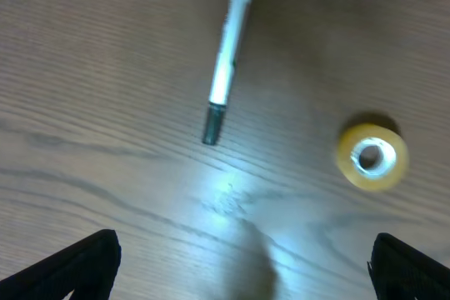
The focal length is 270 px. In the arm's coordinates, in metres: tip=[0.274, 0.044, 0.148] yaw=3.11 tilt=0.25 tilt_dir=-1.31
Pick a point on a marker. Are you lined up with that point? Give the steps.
Marker: pixel (234, 23)
Where the gripper would land: (254, 149)
Error right in the image ≈ -0.018 m
Error up in the image ≈ 0.107 m
Image right, in the arm's axes = (cos(yaw), sin(yaw)) = (cos(3.11), sin(3.11)) = (-1.000, 0.032)
Image up, in the arm's axes = (-sin(yaw), cos(yaw)) = (-0.032, -1.000)
Move = error right · image right + error up · image up = -0.018 · (-1.000, 0.032) + 0.107 · (-0.032, -1.000) = (0.015, -0.108) m
Goal = tip + move = (0.274, 0.044) + (0.015, -0.108) = (0.289, -0.064) m
Distance to move = √(0.015² + (-0.108)²) = 0.109 m
Lined up (within 0.02 m)? 0.109 ≥ 0.02, so no
